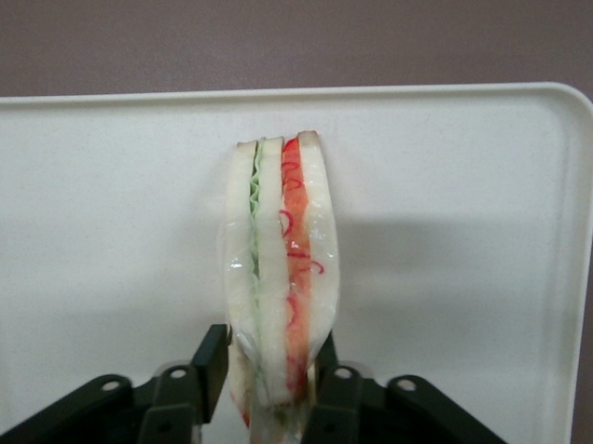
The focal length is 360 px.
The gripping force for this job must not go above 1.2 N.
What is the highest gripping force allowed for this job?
1.2 N

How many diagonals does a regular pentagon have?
A regular pentagon has five diagonals.

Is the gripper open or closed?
The gripper is partly open, with its fingers apart.

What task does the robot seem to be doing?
Picking up or placing a sandwich

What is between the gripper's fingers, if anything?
A wrapped sandwich is between the fingers.

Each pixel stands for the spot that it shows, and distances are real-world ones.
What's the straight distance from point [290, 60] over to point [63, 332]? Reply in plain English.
The distance is about 0.215 m.

